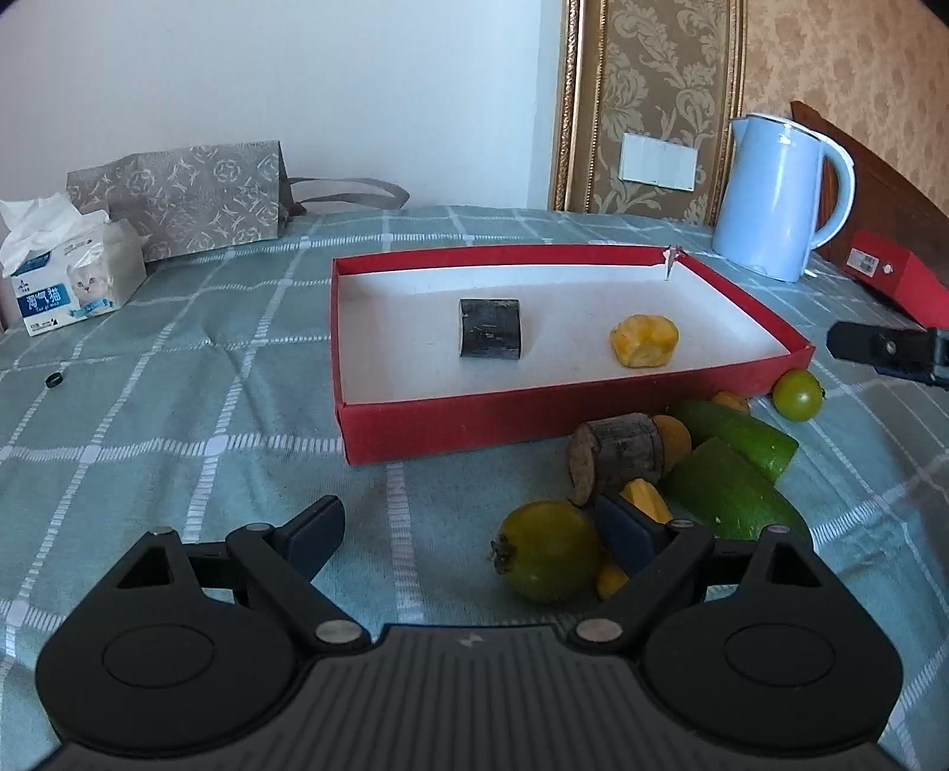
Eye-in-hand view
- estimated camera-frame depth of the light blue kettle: 48.3 cm
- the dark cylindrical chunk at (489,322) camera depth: 24.4 cm
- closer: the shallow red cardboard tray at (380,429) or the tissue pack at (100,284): the shallow red cardboard tray
